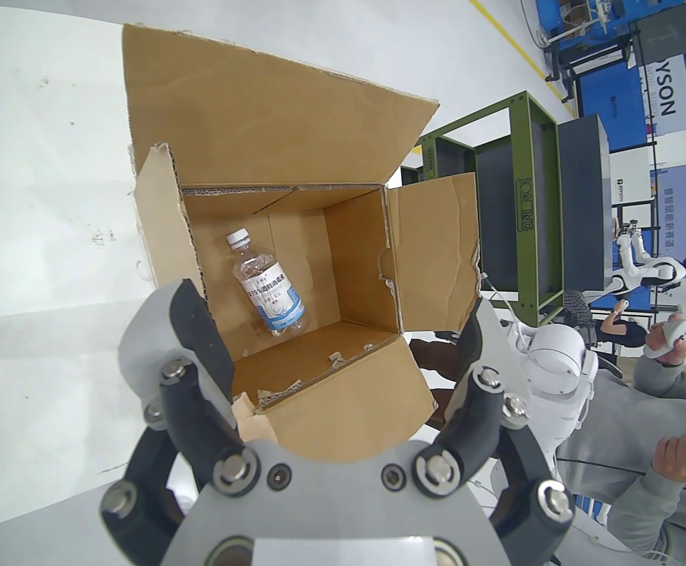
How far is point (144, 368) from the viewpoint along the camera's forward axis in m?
0.082

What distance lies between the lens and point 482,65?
2291mm

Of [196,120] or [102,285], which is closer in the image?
[196,120]

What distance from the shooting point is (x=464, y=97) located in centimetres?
209.6

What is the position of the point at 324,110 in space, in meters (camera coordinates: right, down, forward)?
(-0.016, -0.152, 0.236)

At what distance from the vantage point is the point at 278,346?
1.495 ft

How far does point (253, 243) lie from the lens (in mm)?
436

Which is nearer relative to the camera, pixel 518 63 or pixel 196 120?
pixel 196 120

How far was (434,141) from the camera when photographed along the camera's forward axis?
3.330ft

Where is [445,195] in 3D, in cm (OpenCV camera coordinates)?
(14.2, -12.1, 37.4)

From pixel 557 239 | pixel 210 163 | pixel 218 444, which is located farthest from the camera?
pixel 557 239

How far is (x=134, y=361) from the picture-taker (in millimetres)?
82

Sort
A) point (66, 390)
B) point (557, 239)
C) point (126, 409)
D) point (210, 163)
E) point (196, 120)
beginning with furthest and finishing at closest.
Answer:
1. point (557, 239)
2. point (126, 409)
3. point (66, 390)
4. point (210, 163)
5. point (196, 120)

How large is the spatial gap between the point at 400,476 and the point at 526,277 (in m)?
0.969

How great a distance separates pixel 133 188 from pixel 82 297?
0.491ft

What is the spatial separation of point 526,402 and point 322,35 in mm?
1696

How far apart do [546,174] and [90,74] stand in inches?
52.65

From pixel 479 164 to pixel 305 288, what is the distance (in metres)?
1.160

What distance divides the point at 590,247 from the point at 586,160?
365 millimetres

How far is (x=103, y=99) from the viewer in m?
0.313

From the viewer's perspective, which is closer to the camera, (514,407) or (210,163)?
(514,407)

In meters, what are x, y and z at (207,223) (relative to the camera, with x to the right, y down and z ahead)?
(-0.198, -0.088, 0.390)

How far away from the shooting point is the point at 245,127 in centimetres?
21.4
